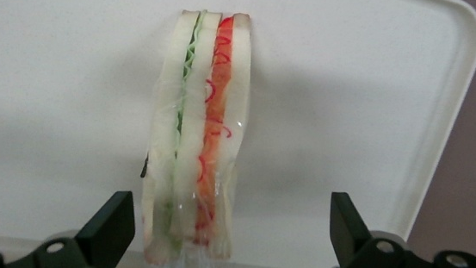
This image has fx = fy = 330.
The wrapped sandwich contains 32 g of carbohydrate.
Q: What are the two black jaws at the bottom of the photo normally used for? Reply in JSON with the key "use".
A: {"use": "gripping and picking up objects"}
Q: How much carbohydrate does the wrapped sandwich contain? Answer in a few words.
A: 32 g of carbohydrate
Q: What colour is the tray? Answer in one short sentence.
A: The tray is white.
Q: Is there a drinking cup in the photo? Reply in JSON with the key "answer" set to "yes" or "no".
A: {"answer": "no"}
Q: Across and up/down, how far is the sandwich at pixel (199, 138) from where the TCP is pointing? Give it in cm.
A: left: 1.9 and up: 2.5
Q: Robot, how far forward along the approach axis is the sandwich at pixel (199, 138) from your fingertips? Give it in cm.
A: 1.6
